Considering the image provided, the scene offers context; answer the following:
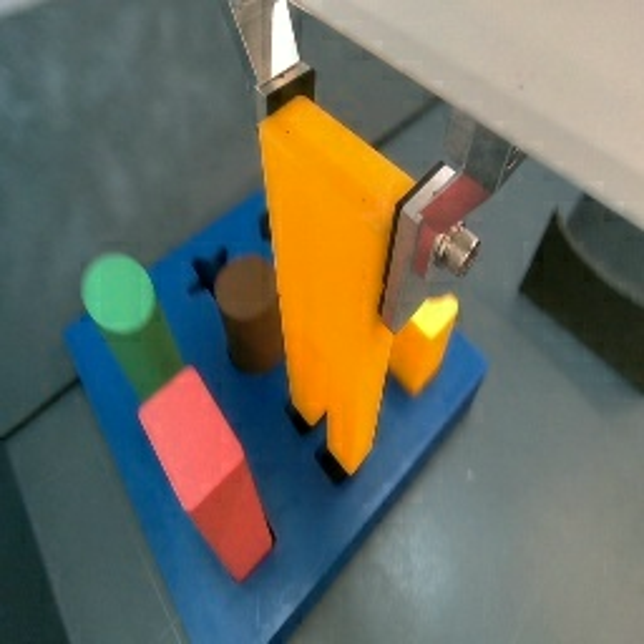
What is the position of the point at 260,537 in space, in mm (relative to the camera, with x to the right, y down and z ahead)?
(-28, 82, 202)

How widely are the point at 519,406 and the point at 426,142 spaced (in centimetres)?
27.5

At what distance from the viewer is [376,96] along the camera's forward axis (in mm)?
466

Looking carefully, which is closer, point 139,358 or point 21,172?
point 139,358

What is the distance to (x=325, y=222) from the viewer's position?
5.20 inches

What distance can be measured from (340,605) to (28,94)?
14.62 inches

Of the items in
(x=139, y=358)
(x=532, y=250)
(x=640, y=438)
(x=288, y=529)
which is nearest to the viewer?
(x=139, y=358)

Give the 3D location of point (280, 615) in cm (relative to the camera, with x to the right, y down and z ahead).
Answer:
(-1.8, 11.8, 21.1)

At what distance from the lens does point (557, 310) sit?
0.35 metres

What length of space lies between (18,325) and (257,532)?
252 millimetres

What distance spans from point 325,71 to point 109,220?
0.26 m

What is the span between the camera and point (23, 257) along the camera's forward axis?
0.31m

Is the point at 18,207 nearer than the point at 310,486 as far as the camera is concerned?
No

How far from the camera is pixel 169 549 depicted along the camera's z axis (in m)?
0.23

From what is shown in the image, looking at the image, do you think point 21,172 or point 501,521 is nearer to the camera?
point 501,521

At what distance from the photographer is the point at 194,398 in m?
0.16

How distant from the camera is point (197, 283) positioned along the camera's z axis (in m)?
0.32

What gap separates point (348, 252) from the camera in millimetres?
129

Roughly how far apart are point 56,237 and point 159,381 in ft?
0.63

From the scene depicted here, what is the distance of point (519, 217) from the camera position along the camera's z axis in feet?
1.38

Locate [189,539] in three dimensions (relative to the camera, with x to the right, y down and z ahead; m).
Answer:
(-0.073, 0.095, 0.231)

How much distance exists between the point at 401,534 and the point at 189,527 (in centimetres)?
14.4

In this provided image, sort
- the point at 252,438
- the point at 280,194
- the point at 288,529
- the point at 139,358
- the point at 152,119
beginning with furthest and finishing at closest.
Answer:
the point at 152,119 > the point at 252,438 > the point at 288,529 > the point at 139,358 > the point at 280,194
